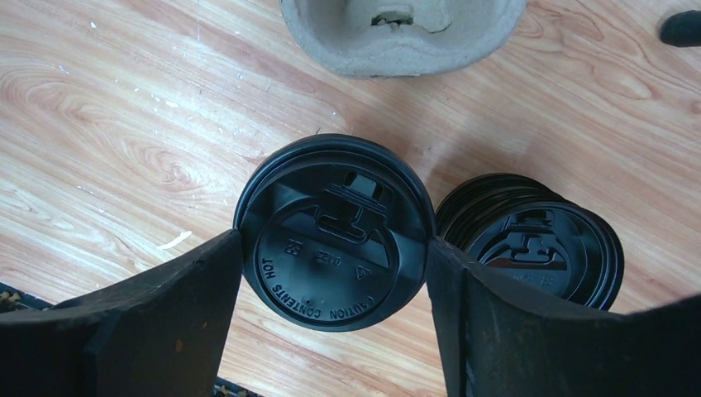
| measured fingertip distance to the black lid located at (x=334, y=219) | 0.5 in. |
